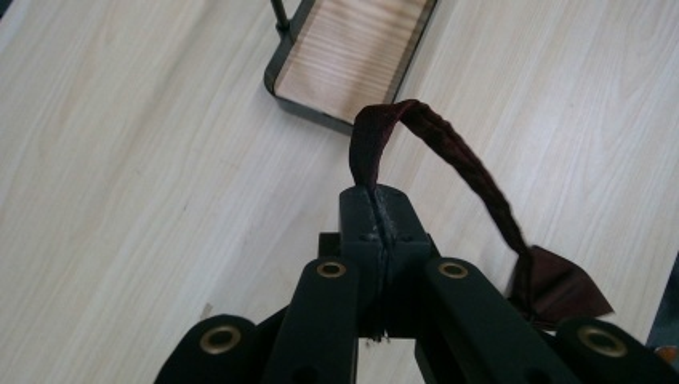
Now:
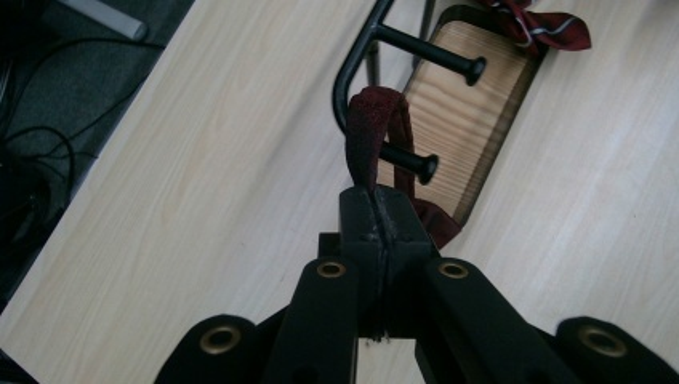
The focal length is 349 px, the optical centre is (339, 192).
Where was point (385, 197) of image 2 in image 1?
on the gripper
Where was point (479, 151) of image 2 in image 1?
[403, 44]
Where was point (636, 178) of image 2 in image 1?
[572, 65]
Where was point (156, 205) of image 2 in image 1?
[32, 136]
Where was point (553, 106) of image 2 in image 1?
out of view
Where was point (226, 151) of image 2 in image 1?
[117, 67]
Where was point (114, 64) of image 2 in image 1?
hidden
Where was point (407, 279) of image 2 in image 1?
on the gripper
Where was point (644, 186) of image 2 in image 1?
[580, 73]
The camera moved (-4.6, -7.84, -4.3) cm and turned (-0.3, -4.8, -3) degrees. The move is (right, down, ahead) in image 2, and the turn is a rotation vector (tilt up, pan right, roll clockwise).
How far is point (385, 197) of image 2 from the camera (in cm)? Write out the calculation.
Same point in image 1: it moves with the camera, so can't triangulate
Estimated depth: about 10.8 cm
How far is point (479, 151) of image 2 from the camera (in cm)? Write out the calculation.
Same point in image 1: (403, 44)
Lens distortion: small
With the camera's turn undone = (403, 44) rotated by (0.3, 4.8, 3) degrees = (442, 43)
Parallax in y = 43 - 151 = -108 px
Pixels from centre = 43 - 192 = -149 px
Depth = (focal length * move down - pixels from centre * move ahead) / parallax = (349 * (-7.84) - (-149) * (-4.3)) / (-108) = (-2736.16 - 640.7) / (-108) = -3376.86 / (-108) = 31.3 cm
